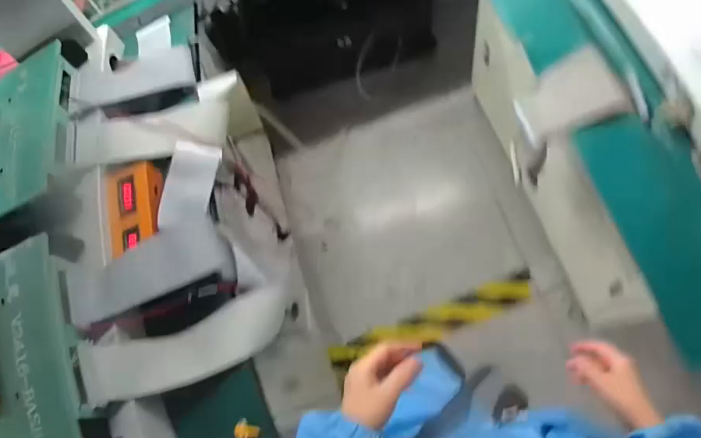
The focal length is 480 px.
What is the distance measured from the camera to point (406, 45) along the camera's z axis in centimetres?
148.0

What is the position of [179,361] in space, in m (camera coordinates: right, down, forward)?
(-0.274, 0.220, 0.683)

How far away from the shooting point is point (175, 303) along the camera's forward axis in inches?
27.93

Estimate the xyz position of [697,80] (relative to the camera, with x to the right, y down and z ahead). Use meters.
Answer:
(0.560, -0.222, 0.607)

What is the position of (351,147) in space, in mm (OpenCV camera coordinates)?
(2, -232, 1568)

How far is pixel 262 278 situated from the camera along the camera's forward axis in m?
0.787

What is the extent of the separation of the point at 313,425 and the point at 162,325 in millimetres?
389

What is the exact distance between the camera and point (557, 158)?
0.867 m

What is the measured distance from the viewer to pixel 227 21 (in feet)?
5.158

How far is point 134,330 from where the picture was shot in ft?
2.286

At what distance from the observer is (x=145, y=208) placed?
0.744m

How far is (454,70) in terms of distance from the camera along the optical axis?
5.216ft

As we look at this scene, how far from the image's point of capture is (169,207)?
2.444 feet

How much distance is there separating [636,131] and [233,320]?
0.720 m
